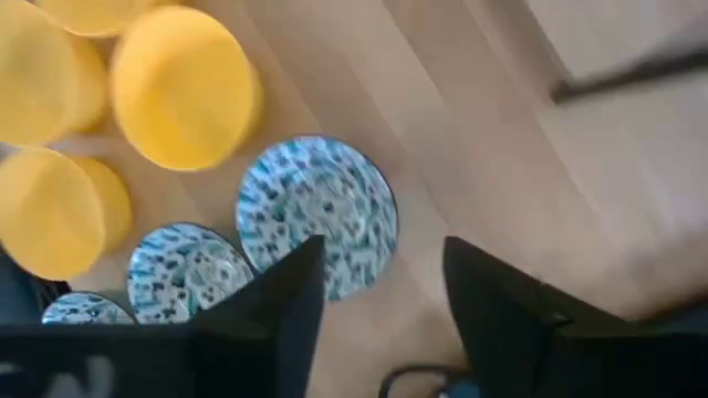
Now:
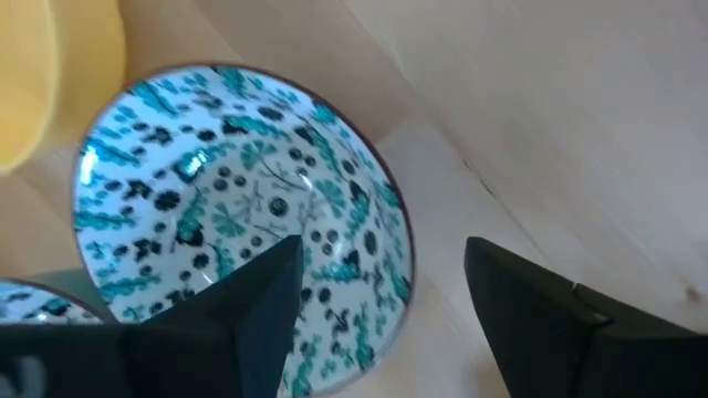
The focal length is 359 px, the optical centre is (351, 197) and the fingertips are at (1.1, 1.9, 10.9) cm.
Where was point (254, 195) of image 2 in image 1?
[316, 198]
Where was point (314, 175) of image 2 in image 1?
[351, 192]
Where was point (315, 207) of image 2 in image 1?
[348, 209]
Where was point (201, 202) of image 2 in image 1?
[287, 199]
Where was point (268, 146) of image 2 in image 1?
[331, 175]
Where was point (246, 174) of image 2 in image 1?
[314, 186]
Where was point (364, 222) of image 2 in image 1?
[374, 218]
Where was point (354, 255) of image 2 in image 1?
[366, 239]
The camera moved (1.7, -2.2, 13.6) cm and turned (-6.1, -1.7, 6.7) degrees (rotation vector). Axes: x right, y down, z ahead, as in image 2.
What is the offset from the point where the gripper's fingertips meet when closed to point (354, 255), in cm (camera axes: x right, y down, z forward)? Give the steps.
Same point in image 1: (366, 239)
Lens distortion: small
Without the rotation = (366, 239) rotated by (6.1, 1.7, -6.7) degrees = (379, 198)
Parallax in y = 198 − 255 = -57 px
Pixels from centre = 198 − 197 = 1 px
Depth = (focal length × move down − pixels from centre × move ahead) ÷ parallax = (359 × (-2.2) − 1 × 13.6) ÷ (-57) = (-789.8 − 13.6) ÷ (-57) = -803.4 ÷ (-57) = 14.1 cm
Right of the camera = (x − centre x) × depth ÷ focal length = (354 − 351) × 14.1 ÷ 359 = 0.1 cm
Down from the camera = (y − centre y) × depth ÷ focal length = (255 − 197) × 14.1 ÷ 359 = 2.3 cm
From the fingertips = (right, down, depth) − fingertips = (0.1, 2.3, 14.1) − (1.1, 1.9, 10.9) = (-1.0, 0.4, 3.2) cm
Would the fingertips close on that exact spot? no
